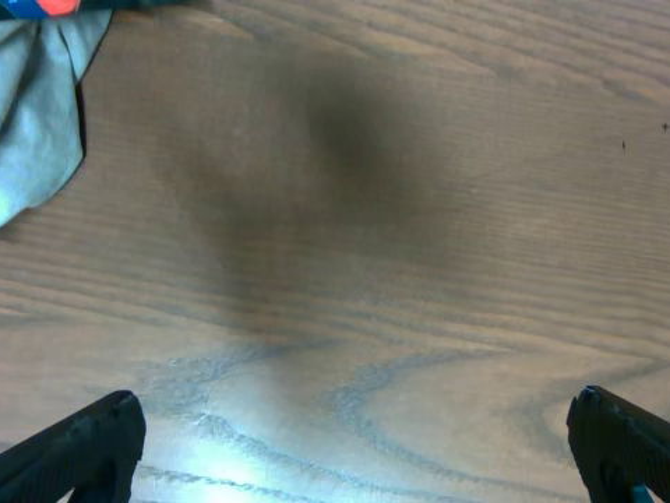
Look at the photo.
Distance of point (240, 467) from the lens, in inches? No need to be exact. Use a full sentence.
Point (240, 467) sits 10 in from the camera.
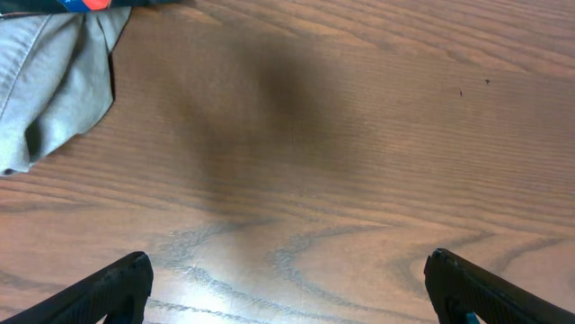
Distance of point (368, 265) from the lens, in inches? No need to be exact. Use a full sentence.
Point (368, 265) sits 10 in from the camera.
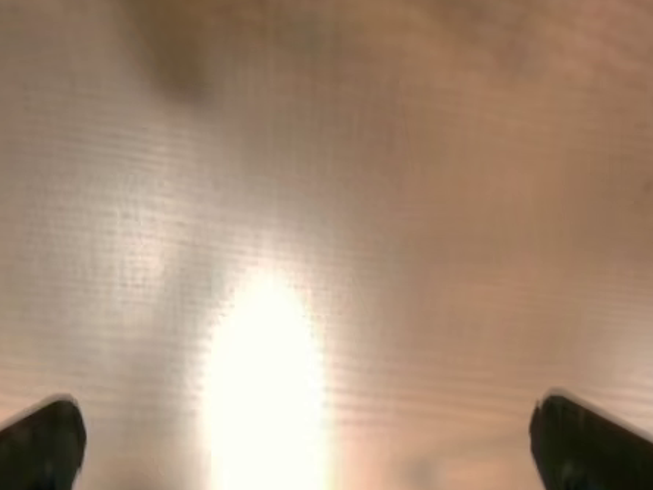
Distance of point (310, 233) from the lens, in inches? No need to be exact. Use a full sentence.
Point (310, 233) sits 8 in from the camera.
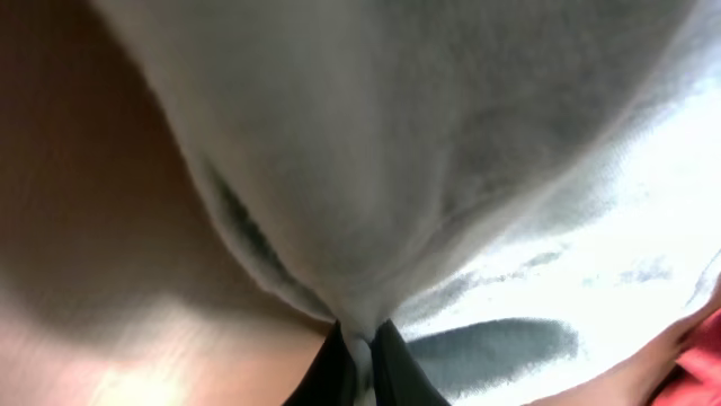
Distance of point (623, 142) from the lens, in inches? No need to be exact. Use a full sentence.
Point (623, 142) sits 4 in from the camera.
